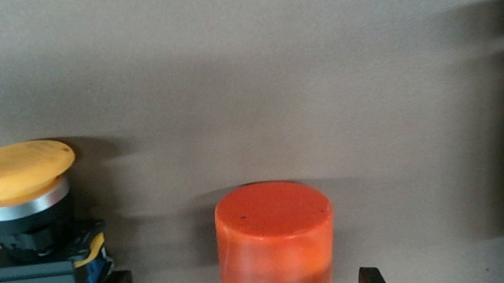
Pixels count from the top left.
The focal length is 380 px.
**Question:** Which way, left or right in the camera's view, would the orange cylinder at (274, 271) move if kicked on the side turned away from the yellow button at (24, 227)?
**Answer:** left

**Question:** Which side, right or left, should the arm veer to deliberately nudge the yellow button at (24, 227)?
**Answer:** left

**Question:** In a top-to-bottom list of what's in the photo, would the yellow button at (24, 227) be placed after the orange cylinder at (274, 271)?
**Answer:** no

